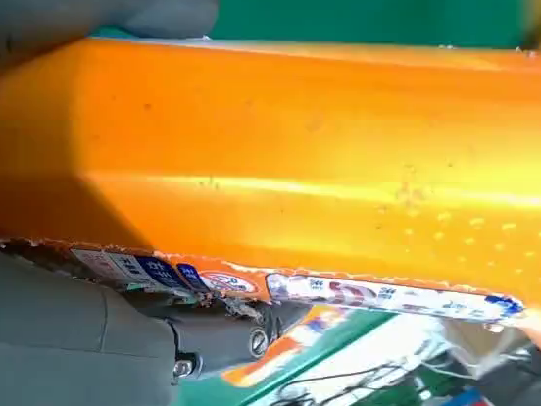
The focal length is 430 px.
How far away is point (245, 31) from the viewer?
9.04 inches

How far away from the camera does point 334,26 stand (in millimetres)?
253

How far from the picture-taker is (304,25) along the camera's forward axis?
243 mm

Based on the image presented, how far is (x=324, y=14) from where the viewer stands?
245 millimetres

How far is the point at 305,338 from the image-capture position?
0.412 metres

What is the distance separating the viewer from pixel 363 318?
68.5 cm

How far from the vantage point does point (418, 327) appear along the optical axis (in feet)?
2.602

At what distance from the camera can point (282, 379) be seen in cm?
72.7

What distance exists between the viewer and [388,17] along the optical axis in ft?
0.877

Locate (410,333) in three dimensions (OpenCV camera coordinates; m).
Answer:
(0.259, 0.245, 0.808)
